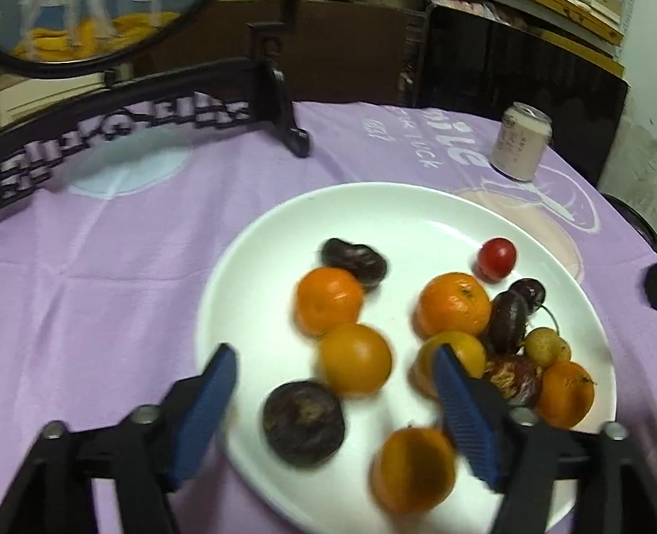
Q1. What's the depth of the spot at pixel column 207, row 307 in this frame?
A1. approximately 0.162 m

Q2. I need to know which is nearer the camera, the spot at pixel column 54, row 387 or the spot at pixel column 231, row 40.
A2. the spot at pixel column 54, row 387

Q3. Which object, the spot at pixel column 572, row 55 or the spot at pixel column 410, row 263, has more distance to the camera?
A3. the spot at pixel column 572, row 55

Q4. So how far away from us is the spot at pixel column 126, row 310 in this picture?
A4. approximately 0.196 m

